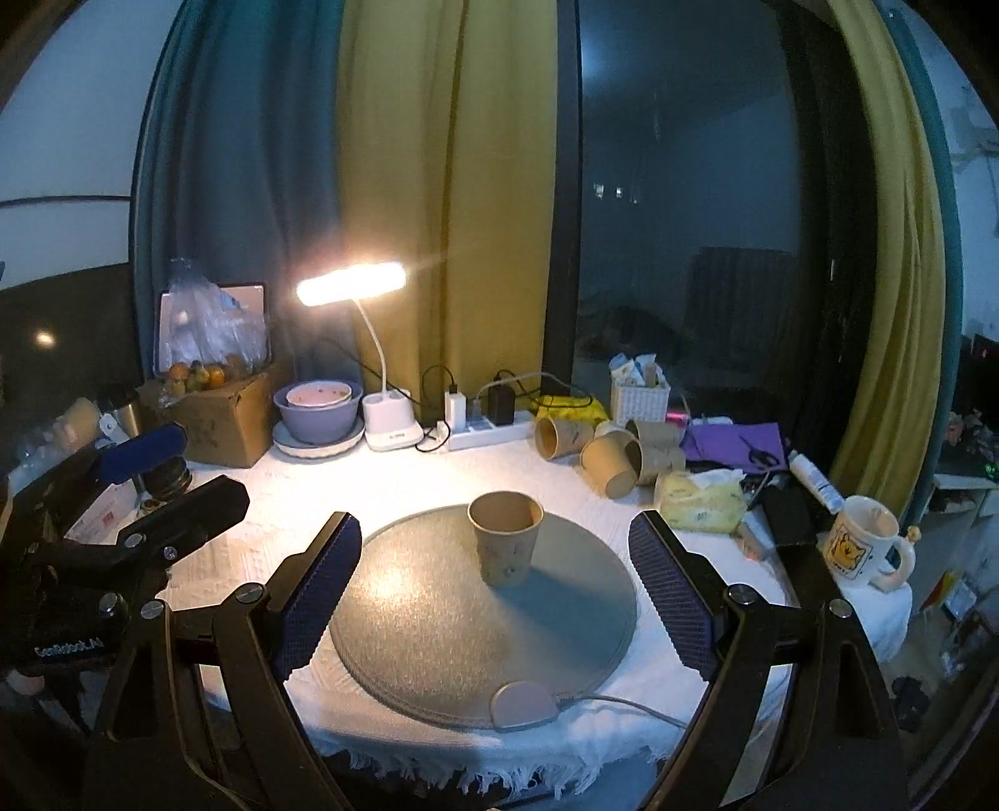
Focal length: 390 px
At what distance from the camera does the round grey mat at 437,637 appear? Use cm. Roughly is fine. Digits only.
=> 31
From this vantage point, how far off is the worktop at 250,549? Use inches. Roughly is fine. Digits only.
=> 15
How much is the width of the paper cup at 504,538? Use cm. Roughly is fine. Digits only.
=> 6
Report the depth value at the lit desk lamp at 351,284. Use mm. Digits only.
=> 491
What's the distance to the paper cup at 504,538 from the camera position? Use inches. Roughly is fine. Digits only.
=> 13
